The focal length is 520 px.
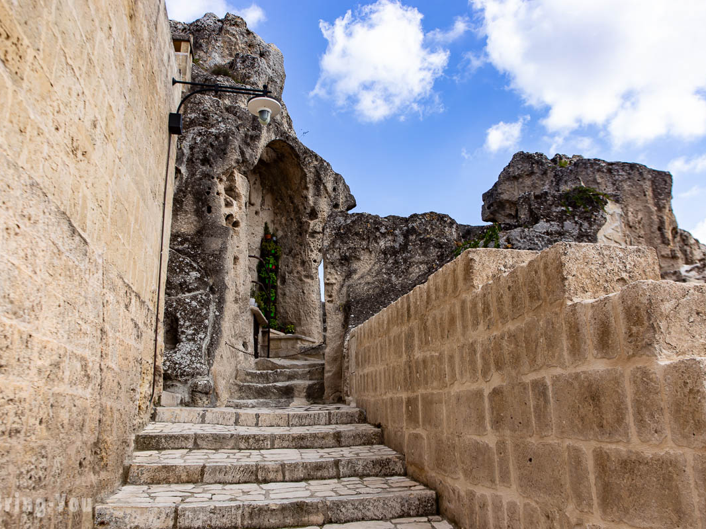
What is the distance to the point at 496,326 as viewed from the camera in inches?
104

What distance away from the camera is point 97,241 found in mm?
3007

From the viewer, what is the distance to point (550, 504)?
2057 millimetres

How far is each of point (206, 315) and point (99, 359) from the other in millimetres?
4656

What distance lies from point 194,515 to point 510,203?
42.7 ft

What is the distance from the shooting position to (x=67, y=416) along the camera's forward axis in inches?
97.8

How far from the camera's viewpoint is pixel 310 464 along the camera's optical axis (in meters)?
3.99

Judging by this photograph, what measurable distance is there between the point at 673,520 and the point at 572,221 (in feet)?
20.7

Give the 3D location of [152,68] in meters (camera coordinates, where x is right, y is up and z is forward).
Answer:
(-1.73, 1.69, 4.45)

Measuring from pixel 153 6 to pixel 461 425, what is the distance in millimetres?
4189

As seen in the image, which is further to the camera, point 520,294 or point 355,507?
point 355,507

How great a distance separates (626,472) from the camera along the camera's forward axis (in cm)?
164

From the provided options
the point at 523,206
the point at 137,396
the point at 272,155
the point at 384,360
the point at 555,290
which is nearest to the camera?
the point at 555,290

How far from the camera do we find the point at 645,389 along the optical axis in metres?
1.57

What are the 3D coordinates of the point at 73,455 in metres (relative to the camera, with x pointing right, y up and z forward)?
(-1.39, -0.95, 2.57)

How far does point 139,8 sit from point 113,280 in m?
2.13

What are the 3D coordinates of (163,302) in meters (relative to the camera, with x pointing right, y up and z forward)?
(-1.89, -0.38, 5.14)

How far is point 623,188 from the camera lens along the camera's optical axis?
9610 mm

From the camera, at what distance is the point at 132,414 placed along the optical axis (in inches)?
157

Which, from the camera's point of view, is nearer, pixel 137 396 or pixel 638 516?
pixel 638 516

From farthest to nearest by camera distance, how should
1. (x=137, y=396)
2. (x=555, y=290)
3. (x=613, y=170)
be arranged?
1. (x=613, y=170)
2. (x=137, y=396)
3. (x=555, y=290)

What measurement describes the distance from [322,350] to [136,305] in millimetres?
6976

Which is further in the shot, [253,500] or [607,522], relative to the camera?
[253,500]
